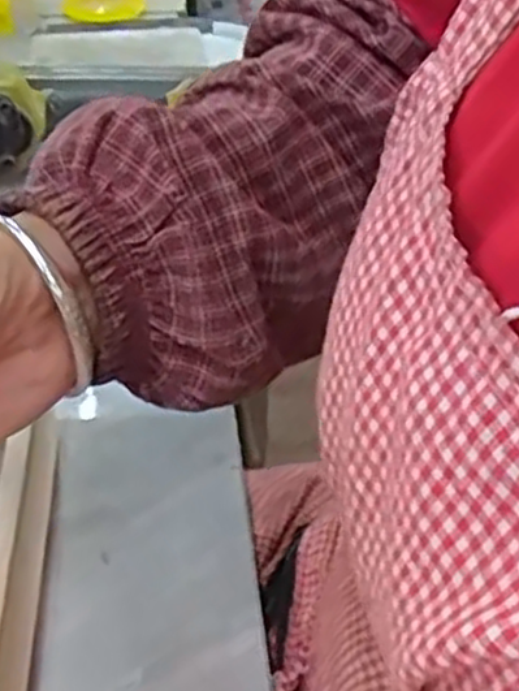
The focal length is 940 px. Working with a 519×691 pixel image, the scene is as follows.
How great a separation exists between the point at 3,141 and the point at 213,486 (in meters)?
0.292

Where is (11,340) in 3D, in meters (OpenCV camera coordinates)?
(-0.071, -0.002, 0.265)

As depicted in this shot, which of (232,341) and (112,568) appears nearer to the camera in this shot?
(232,341)

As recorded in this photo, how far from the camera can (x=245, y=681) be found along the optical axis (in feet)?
1.097

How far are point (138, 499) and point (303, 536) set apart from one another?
0.233 ft

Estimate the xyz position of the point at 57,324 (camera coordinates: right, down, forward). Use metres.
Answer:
(-0.060, -0.006, 0.274)

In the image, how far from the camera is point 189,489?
16.04 inches

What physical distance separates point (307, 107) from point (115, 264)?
9.8cm

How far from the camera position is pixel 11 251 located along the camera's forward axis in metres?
0.261

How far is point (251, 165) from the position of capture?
1.034 ft

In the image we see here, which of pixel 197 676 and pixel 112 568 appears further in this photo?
pixel 112 568

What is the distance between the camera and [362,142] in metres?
0.335

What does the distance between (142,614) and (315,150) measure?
0.182 meters

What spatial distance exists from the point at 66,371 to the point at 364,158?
0.441ft

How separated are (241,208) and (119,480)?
0.534 feet

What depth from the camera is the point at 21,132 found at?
578 millimetres

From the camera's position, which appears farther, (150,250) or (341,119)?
(341,119)

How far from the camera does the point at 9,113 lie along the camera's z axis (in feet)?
1.860

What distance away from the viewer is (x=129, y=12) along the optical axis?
89.0 cm

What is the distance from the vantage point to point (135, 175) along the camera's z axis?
29.0cm

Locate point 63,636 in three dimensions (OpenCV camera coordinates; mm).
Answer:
(-72, 105, 345)

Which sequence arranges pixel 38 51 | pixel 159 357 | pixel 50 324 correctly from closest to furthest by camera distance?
pixel 50 324 < pixel 159 357 < pixel 38 51

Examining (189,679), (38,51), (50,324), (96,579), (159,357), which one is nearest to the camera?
(50,324)
